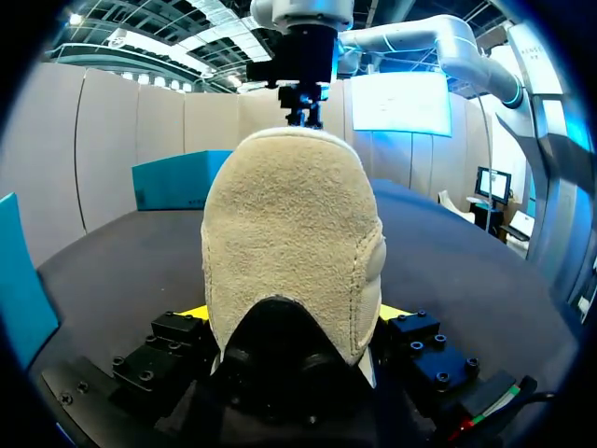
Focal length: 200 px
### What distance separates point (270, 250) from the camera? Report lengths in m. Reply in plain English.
Point (270, 250) appears at a camera distance of 0.069m.

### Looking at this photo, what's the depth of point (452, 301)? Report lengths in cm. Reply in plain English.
The distance between the lens and point (452, 301) is 13.5cm.

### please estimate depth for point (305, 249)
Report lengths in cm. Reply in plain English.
The camera sees point (305, 249) at a depth of 6.9cm.

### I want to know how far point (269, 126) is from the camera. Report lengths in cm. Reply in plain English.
Measured from the camera, point (269, 126) is 236.1cm away.

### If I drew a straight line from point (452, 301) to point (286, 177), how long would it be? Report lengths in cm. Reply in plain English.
In the real scene, point (452, 301) and point (286, 177) are separated by 18.8cm, point to point.

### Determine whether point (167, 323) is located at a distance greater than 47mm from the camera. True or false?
True

